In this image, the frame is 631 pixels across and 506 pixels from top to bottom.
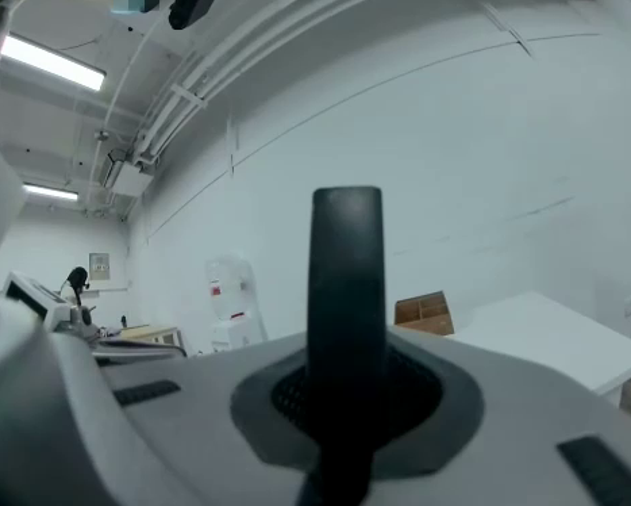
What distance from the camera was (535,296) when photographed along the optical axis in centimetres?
50.4

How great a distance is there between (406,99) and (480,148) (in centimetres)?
55.7

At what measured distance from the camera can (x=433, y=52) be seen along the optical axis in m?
0.806

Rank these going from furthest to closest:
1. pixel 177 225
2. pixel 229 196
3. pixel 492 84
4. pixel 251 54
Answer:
pixel 177 225 > pixel 229 196 > pixel 251 54 > pixel 492 84

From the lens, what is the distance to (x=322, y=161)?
1.270 m

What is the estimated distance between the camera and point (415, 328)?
2.022 ft

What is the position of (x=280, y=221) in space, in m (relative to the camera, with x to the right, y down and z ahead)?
(-0.256, -0.224, 1.463)

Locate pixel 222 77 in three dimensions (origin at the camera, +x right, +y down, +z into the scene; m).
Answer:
(-0.897, -1.458, 1.354)

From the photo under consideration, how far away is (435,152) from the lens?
34.50 inches

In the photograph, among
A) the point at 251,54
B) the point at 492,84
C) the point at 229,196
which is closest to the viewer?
the point at 492,84

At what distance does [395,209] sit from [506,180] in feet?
2.008

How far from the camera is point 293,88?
4.726 feet

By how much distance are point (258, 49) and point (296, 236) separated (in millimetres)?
1522

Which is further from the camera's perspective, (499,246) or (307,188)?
(307,188)

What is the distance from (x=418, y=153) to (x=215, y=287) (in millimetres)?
1620

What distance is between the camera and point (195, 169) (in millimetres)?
2241

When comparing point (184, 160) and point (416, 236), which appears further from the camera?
point (184, 160)

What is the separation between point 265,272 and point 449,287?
1228 millimetres

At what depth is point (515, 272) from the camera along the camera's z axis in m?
0.691

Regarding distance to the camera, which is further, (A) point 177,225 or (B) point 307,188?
(A) point 177,225

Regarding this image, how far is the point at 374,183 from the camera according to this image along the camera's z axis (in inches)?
42.40

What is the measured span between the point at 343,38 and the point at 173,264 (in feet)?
10.290

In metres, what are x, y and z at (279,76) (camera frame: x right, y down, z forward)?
(-0.437, -1.673, 1.555)
